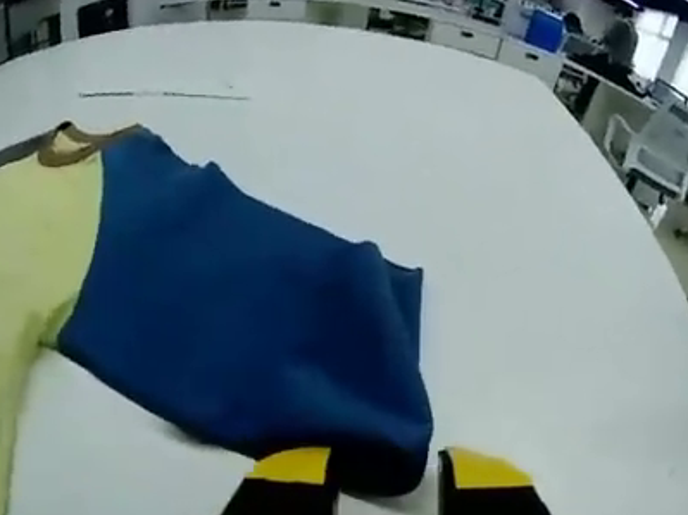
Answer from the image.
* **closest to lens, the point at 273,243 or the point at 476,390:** point at 476,390
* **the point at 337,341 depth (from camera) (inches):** 5.6
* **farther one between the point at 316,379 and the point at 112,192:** point at 112,192
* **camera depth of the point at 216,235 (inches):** 7.6
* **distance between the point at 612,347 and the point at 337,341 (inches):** 6.5
